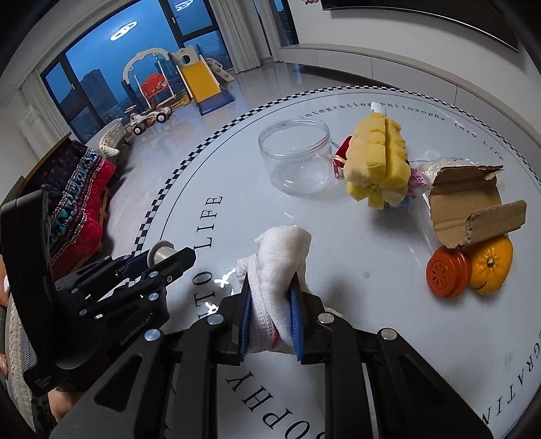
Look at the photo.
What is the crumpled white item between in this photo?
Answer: The crumpled white item is between the black fingers of the gripper.
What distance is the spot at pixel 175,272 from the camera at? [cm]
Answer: 13.8 centimeters
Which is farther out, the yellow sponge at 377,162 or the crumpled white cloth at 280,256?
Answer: the yellow sponge
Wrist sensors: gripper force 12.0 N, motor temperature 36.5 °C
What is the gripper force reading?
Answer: 12.0 N
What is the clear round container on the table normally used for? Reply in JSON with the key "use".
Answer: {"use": "holding food or small items"}
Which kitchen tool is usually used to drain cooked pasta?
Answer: A colander
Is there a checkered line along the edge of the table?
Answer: Yes, there is.
